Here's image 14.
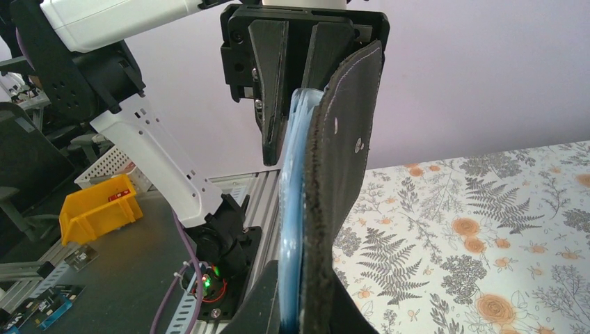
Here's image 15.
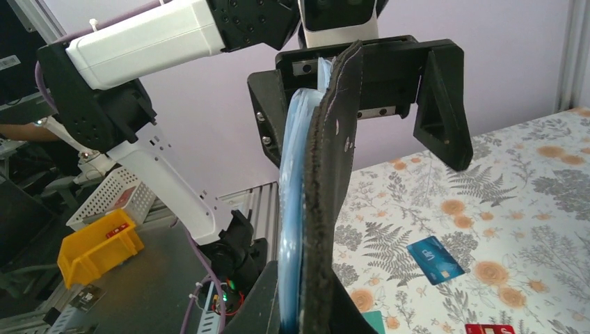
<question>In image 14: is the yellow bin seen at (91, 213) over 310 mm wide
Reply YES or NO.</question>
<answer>NO</answer>
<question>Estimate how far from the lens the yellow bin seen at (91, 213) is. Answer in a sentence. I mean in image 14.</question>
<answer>Seen from the camera, the yellow bin seen at (91, 213) lies at a depth of 679 mm.</answer>
